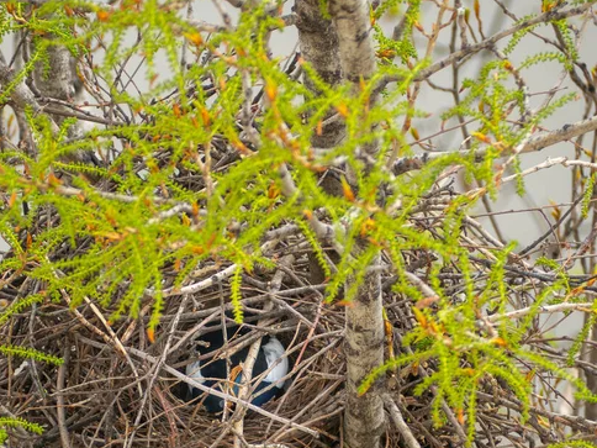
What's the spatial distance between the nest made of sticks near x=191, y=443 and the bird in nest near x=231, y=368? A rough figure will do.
The distance is about 11 centimeters.
